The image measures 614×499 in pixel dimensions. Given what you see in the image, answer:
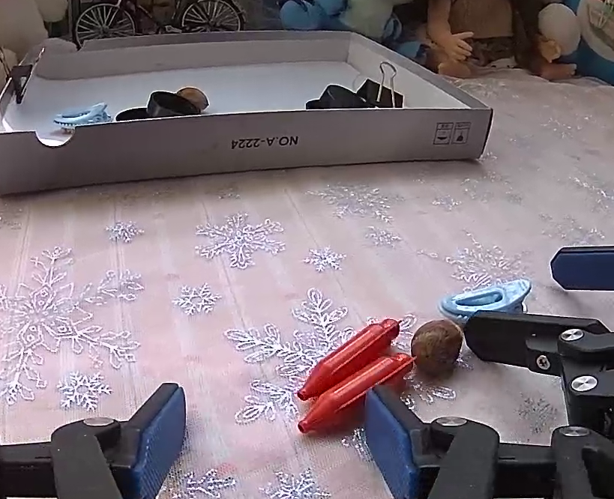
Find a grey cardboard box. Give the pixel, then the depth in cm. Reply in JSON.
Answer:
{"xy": [237, 140], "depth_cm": 29.2}

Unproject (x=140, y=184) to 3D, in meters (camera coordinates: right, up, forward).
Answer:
(-0.087, 0.035, 0.285)

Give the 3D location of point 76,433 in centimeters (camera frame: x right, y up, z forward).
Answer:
(-4.2, -3.4, 9.2)

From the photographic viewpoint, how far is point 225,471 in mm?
150

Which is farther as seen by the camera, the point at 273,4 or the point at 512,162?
the point at 273,4

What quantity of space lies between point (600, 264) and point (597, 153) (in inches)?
9.34

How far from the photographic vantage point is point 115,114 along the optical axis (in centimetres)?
36.6

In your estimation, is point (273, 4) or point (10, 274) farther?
point (273, 4)

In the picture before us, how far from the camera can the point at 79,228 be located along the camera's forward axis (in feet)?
0.815

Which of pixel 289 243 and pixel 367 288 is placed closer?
pixel 367 288

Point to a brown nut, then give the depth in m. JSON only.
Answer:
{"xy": [438, 348], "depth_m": 0.187}

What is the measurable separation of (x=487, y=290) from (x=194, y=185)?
0.521ft

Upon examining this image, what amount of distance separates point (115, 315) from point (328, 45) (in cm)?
38.9

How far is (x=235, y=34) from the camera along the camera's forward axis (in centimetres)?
47.7

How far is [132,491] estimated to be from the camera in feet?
0.303

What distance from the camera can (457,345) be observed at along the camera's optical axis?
0.628ft

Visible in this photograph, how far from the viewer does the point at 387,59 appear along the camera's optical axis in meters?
0.459

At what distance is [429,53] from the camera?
0.536 metres

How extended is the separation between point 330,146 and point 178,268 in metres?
0.126

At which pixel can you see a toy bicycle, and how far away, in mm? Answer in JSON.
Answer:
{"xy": [162, 7], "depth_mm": 544}

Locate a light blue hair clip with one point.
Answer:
(484, 303)
